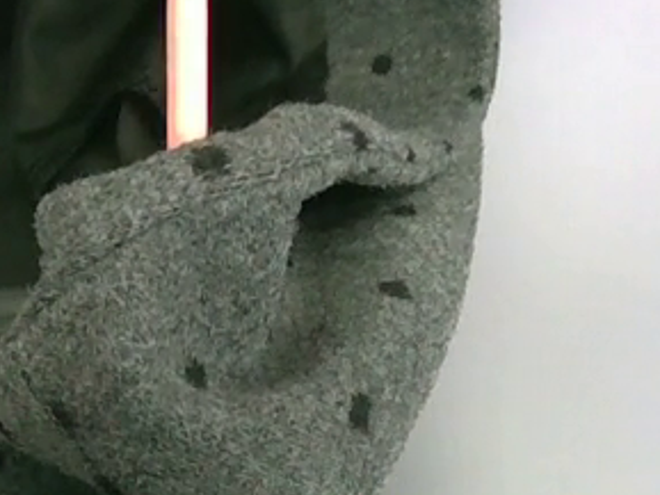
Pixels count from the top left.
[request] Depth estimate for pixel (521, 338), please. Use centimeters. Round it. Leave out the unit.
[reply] 42
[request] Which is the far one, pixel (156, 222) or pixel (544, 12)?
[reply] pixel (544, 12)
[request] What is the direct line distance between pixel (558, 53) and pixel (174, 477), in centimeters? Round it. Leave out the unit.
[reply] 39
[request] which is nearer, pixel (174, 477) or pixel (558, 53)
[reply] pixel (174, 477)
